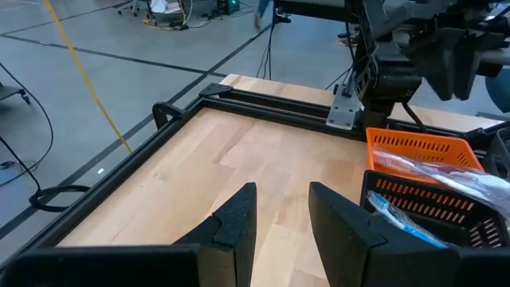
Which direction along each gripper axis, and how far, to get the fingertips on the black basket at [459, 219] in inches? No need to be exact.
right by 10in, down by 6in and forward by 7in

